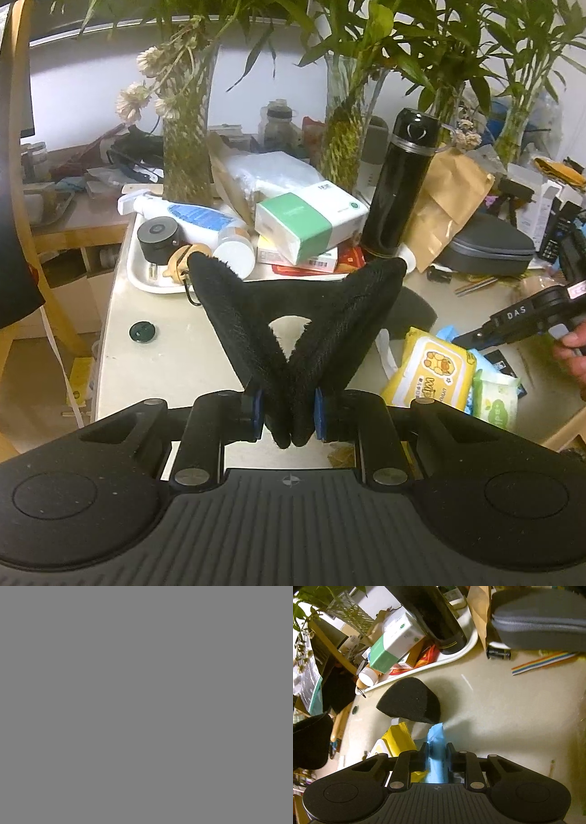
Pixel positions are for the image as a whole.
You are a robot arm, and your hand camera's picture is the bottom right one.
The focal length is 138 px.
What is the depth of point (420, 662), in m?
0.287
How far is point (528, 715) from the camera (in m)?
0.148
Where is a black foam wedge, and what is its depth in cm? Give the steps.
Pixel: (410, 700)
Edge pixels: (406, 719), (414, 677)
Span in pixels = sqrt((414 - 406)^2 + (719 - 677)^2) = 43 px
Physical span ≈ 7.1 cm
Distance = focal length * physical span / span in pixels = 138 * 7.1 / 43 = 22.8 cm
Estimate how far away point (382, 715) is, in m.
0.307
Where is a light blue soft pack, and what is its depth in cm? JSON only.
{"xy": [436, 750], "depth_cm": 14.4}
